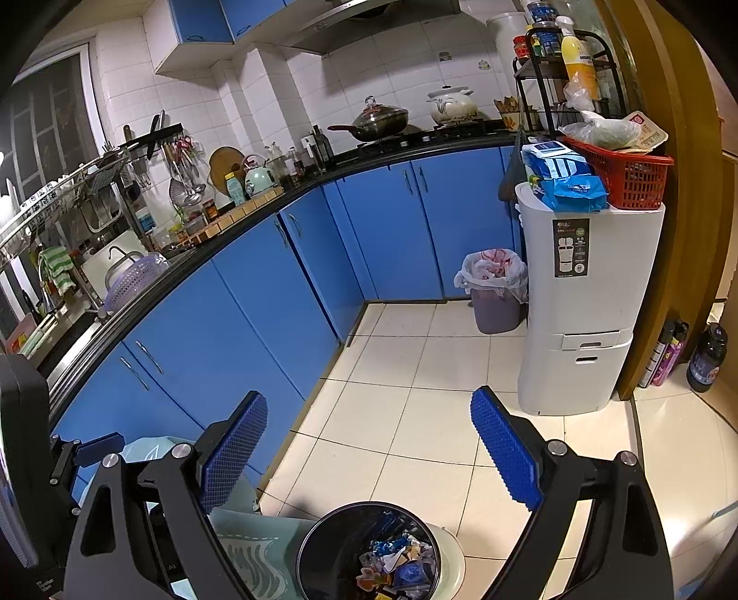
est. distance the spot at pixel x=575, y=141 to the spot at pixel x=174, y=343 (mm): 1061
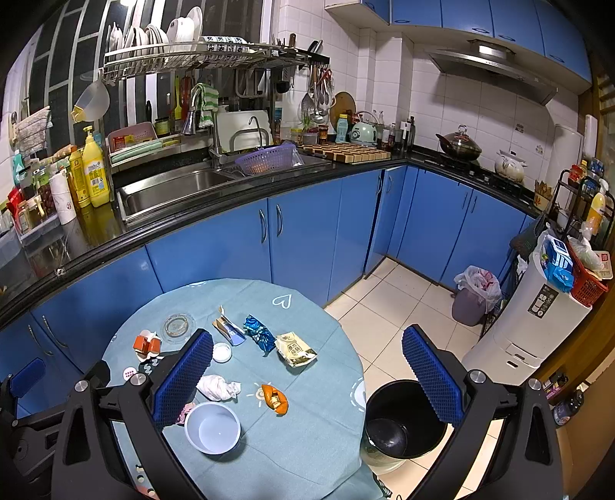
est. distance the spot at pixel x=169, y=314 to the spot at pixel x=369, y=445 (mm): 533
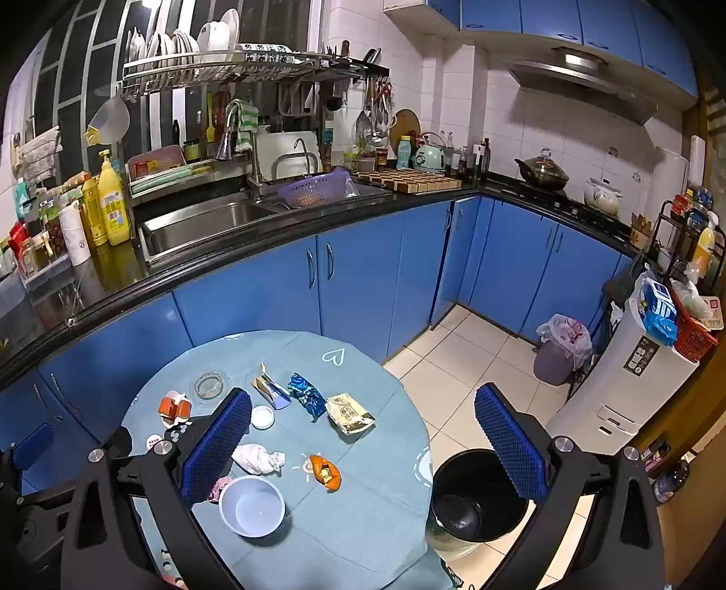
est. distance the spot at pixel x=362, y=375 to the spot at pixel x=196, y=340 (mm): 364
